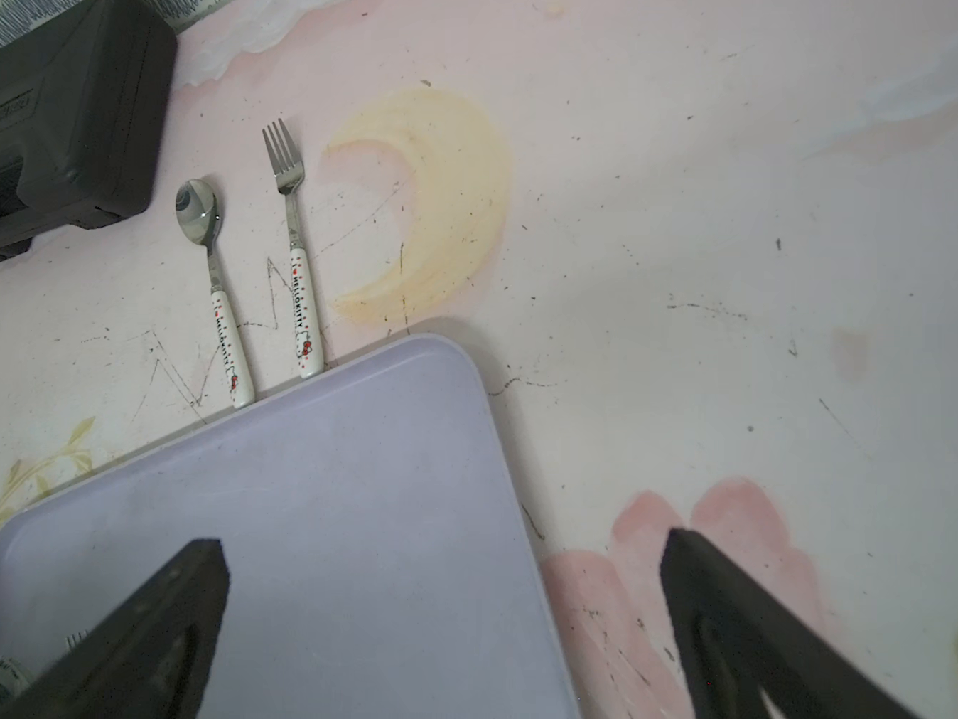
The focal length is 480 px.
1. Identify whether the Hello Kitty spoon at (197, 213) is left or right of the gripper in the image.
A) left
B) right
A) left
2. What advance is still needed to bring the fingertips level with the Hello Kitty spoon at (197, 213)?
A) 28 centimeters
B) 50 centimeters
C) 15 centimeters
A) 28 centimeters
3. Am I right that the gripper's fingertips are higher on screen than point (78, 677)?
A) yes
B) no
A) yes
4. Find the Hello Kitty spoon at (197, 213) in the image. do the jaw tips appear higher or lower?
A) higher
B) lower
B) lower
